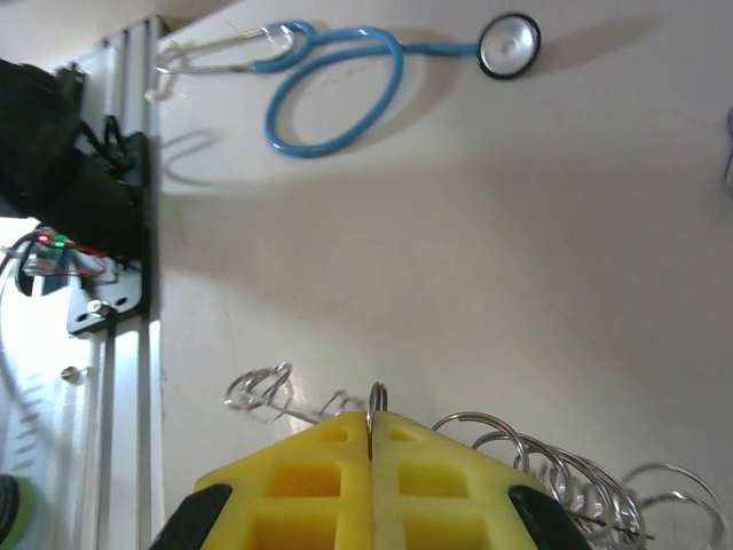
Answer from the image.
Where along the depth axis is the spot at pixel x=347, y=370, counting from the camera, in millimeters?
I'd estimate 266 millimeters.
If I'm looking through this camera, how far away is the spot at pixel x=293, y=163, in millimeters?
About 357 millimeters from the camera.
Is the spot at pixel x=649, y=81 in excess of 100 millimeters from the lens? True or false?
true
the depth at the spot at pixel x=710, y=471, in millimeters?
Roughly 195 millimeters from the viewpoint.
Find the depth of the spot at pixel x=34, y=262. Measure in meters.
Around 0.349 meters.
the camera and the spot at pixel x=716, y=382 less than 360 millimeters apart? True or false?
true
